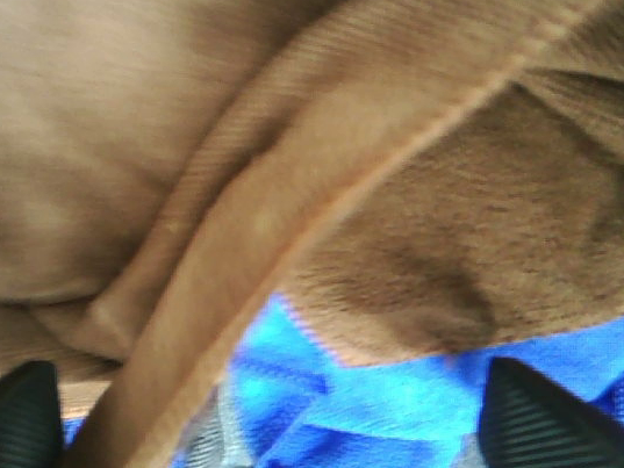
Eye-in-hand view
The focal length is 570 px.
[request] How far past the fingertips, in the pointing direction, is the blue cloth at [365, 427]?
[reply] 24 mm
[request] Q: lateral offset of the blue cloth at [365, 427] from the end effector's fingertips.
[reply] right by 26 mm
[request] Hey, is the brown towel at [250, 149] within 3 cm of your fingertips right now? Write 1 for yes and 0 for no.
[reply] 0
